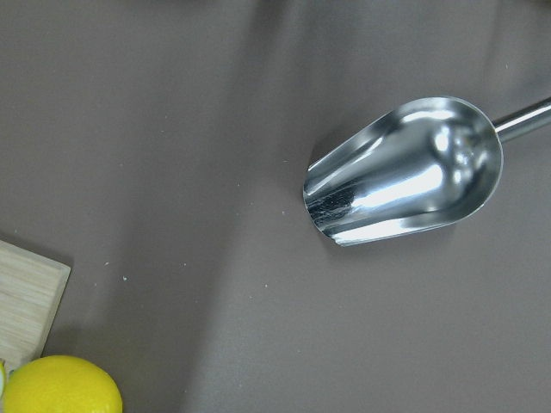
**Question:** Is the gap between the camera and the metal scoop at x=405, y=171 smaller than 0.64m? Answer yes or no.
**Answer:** Yes

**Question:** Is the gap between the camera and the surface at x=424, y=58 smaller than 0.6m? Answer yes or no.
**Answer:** Yes

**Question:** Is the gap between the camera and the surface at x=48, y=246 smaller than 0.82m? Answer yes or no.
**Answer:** Yes

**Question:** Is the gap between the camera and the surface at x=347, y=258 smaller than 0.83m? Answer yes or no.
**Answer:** Yes

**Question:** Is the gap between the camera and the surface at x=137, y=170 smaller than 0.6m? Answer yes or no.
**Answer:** Yes

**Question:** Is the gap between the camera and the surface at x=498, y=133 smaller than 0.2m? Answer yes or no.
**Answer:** No

